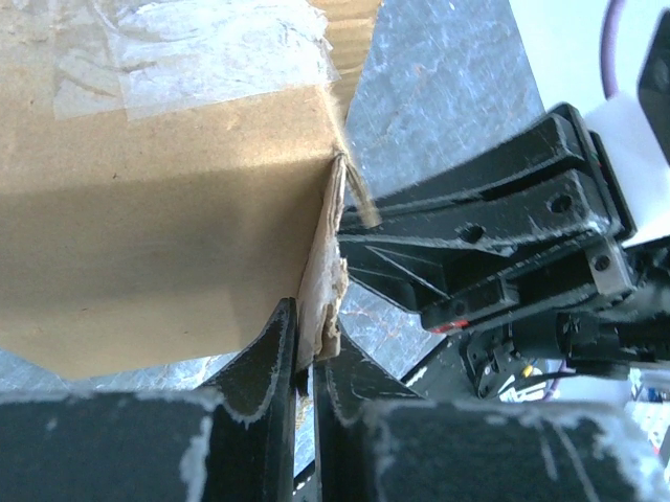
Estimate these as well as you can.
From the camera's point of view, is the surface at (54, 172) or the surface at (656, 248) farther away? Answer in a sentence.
Of the two, the surface at (656, 248) and the surface at (54, 172), the farther is the surface at (656, 248).
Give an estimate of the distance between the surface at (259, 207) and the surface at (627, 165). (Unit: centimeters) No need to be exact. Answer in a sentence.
The distance from the surface at (259, 207) to the surface at (627, 165) is 14 cm.
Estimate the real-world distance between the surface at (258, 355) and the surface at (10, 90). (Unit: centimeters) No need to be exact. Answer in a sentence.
The 3D distance between the surface at (258, 355) and the surface at (10, 90) comes to 8 cm.
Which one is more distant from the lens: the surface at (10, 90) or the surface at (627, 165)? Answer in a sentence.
Ranking the surface at (10, 90) and the surface at (627, 165) by depth, the farther comes out as the surface at (627, 165).
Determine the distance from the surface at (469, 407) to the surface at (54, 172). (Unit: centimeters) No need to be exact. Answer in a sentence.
The real-world distance between the surface at (469, 407) and the surface at (54, 172) is approximately 10 cm.
